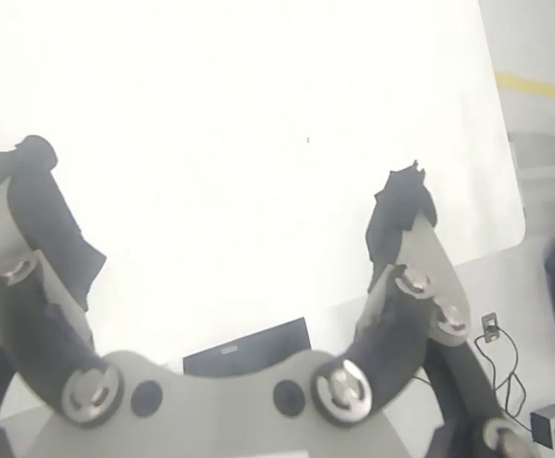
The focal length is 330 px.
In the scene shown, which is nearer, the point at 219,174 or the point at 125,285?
the point at 125,285

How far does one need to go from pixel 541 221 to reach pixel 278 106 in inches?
98.11

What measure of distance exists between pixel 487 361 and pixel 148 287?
198.7cm

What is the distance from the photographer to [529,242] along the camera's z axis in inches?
88.14

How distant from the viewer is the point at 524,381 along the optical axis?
2072mm

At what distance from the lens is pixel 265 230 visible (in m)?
0.40

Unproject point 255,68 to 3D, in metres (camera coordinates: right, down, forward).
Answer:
(-0.028, -0.200, 0.382)

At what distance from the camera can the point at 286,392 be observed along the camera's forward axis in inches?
2.85

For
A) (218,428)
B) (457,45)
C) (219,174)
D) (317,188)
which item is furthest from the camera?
(457,45)

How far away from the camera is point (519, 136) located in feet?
7.32

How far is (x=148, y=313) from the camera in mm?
321

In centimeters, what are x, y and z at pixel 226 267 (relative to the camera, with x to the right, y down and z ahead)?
(-5.8, 3.7, 36.9)

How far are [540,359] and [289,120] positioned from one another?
7.636 ft

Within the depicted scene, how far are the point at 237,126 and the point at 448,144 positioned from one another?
41.7cm

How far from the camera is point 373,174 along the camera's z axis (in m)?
0.50

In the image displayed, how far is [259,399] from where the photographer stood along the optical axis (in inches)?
2.70

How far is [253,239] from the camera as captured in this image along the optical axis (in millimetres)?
388

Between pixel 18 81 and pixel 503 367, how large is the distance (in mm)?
2286

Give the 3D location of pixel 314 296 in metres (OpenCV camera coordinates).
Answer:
(0.039, 0.074, 0.440)

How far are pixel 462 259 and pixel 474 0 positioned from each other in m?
0.54

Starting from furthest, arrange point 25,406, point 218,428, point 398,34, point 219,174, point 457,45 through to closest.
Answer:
point 457,45
point 398,34
point 219,174
point 25,406
point 218,428

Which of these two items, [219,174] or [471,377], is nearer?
[471,377]
